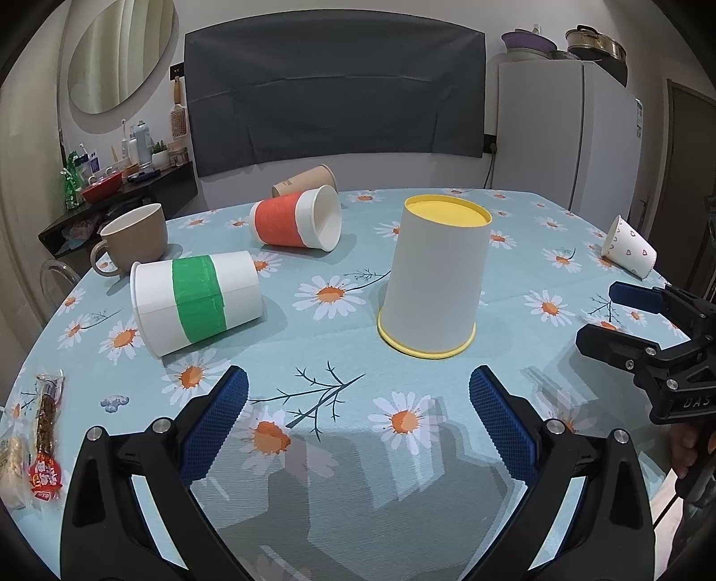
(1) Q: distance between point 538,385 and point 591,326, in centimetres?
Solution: ~6.0 cm
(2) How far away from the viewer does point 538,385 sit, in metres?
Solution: Maybe 0.150 m.
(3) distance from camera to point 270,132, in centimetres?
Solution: 82.2 cm, roughly.
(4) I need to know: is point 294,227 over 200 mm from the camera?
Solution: yes
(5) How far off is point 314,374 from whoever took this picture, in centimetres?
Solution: 16.8 cm.
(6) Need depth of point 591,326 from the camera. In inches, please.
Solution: Close to 4.3 in.
